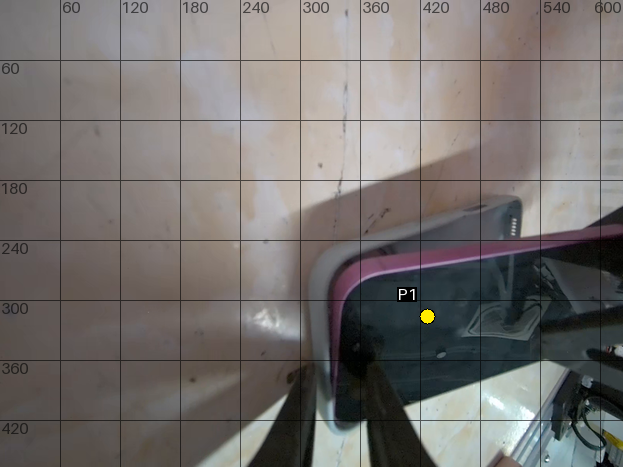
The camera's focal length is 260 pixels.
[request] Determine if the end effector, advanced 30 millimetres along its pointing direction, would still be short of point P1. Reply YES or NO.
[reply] NO.
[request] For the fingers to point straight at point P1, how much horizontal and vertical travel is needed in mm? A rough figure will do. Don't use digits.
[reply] Thirty-three millimetres right, sixteen millimetres up.
